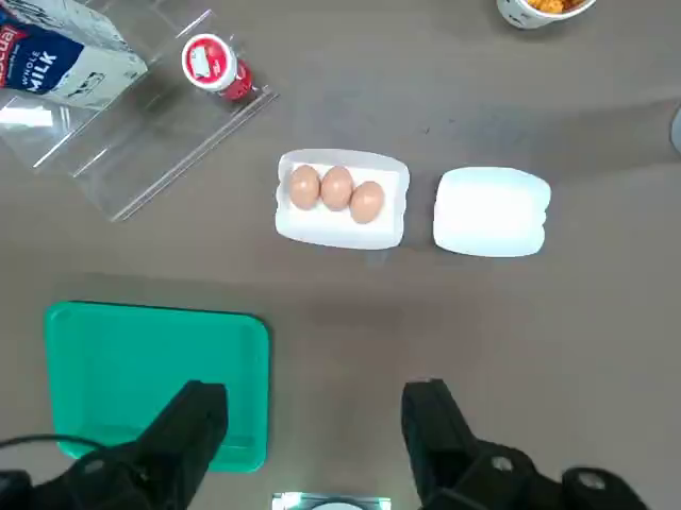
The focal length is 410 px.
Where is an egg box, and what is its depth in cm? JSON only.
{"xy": [320, 225], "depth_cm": 55.9}
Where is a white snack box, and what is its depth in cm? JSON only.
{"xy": [491, 207], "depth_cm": 53.9}
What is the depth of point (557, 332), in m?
0.604
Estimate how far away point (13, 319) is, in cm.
62.9
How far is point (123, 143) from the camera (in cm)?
56.5
